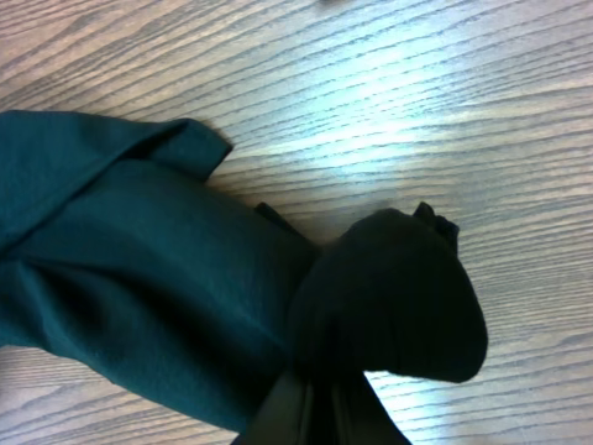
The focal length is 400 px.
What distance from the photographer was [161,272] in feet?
0.974

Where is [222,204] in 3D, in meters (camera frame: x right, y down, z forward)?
(-0.052, -0.013, 0.289)

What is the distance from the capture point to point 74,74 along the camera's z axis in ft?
1.009

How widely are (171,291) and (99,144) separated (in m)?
0.120

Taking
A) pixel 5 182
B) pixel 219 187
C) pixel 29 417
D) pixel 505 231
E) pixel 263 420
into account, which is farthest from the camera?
pixel 29 417

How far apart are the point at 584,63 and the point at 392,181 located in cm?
13.4

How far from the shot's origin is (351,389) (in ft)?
0.225

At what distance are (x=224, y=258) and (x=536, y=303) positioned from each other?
21.3cm

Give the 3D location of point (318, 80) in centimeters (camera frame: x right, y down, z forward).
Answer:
(1.5, -9.5, 26.7)

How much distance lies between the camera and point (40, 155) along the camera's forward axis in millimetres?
311

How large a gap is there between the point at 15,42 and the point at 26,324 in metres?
0.216

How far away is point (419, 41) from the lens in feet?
0.811

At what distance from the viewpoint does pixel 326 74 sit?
265 millimetres

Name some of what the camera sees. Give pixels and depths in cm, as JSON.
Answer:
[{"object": "bright glare", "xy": [424, 129], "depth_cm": 25.6}]

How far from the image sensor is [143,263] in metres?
0.301

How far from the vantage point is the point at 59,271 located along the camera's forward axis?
0.317 m

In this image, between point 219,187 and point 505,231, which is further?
point 219,187

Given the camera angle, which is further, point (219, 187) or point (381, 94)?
point (219, 187)
